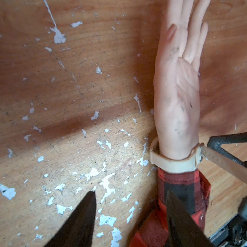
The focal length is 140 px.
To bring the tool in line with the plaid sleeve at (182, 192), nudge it right.
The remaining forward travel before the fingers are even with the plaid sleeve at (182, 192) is 47 millimeters.
